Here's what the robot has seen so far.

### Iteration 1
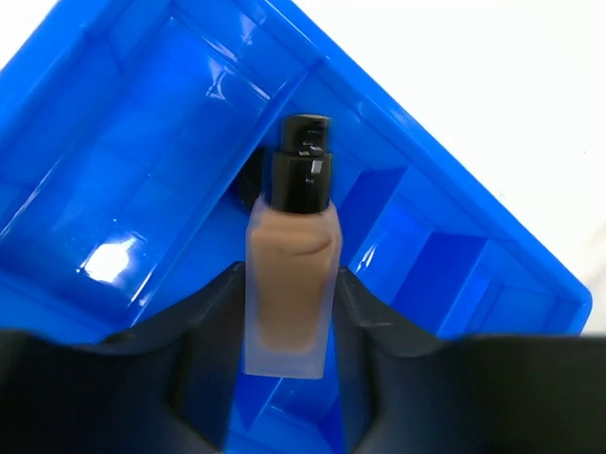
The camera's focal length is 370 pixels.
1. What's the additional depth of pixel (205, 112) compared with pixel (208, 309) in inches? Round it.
5 in

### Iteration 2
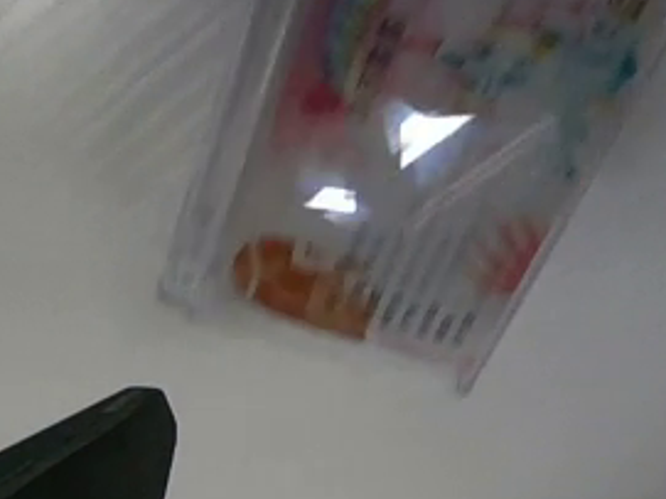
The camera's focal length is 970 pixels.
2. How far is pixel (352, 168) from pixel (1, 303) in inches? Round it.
3 in

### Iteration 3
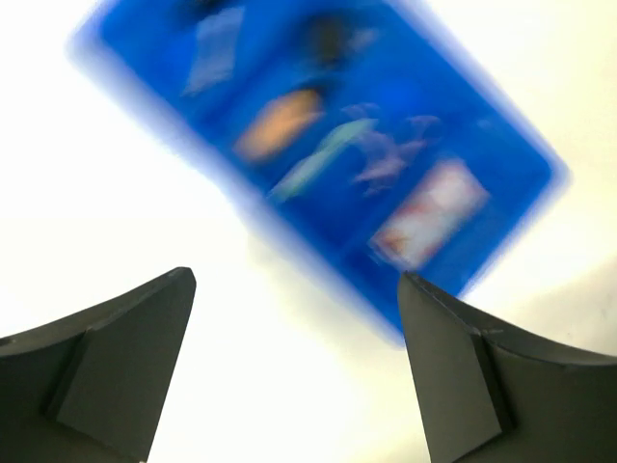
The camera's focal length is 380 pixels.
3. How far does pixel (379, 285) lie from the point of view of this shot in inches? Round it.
14 in
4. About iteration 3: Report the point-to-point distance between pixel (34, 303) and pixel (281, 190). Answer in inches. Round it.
10 in
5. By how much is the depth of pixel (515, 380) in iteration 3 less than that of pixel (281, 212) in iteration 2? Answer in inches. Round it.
4 in
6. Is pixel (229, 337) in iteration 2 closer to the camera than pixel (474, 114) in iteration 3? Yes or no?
Yes
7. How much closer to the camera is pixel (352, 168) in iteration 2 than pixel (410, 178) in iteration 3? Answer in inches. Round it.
9 in
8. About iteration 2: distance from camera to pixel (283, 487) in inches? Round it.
9 in
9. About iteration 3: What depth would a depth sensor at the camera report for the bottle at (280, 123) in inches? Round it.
14 in
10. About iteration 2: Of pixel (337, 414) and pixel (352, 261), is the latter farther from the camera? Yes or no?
No
